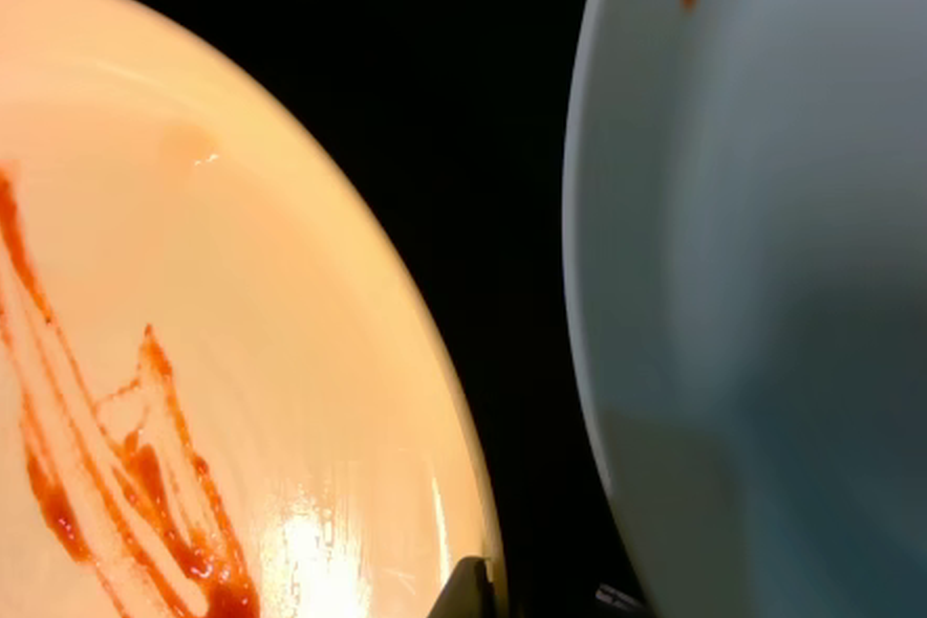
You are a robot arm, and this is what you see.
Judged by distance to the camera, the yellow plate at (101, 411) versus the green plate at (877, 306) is farther.
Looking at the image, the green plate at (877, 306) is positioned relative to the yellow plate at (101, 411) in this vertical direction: up.
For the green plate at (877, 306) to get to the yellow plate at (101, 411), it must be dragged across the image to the left.
